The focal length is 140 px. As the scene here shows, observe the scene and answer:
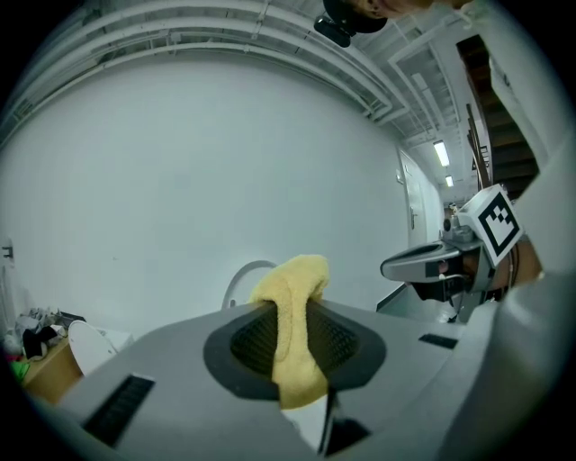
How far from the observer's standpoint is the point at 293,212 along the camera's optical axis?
736mm

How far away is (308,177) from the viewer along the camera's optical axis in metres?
0.788

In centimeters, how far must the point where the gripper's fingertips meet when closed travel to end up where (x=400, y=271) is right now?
14.4

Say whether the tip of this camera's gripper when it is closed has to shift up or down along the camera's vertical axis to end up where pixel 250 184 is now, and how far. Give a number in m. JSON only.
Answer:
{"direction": "up", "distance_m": 0.287}

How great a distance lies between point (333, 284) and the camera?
84.0 centimetres

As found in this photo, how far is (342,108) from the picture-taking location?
1035 mm

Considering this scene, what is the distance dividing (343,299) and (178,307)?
99.7 centimetres

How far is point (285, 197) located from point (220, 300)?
609mm

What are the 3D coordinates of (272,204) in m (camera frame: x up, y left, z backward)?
(0.135, 0.083, -0.685)

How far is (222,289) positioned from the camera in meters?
0.564

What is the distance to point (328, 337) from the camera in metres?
0.073

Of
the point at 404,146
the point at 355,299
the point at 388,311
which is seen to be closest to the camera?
the point at 355,299

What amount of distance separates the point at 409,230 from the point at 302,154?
176.4 centimetres

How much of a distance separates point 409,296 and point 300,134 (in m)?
2.044

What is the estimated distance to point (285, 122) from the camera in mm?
747

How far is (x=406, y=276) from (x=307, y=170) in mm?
784

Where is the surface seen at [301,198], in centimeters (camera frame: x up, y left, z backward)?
(18.6, -7.7, -76.2)

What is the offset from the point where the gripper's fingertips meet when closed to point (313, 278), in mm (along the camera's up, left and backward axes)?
(12, -14, -3)

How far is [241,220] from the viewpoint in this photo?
2.027 ft

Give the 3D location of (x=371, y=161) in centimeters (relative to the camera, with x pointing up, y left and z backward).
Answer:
(68.1, -80.9, -112.7)

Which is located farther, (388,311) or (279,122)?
(388,311)

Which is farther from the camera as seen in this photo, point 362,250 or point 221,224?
point 362,250

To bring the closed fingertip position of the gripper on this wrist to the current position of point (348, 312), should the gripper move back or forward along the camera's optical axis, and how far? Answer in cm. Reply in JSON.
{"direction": "back", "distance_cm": 3.4}

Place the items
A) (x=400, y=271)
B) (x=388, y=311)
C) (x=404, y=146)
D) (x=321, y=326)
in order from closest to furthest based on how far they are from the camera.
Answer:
(x=321, y=326) → (x=400, y=271) → (x=388, y=311) → (x=404, y=146)

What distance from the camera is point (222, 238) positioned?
57.8 cm

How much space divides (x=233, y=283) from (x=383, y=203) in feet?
4.644

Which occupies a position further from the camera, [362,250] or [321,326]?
[362,250]
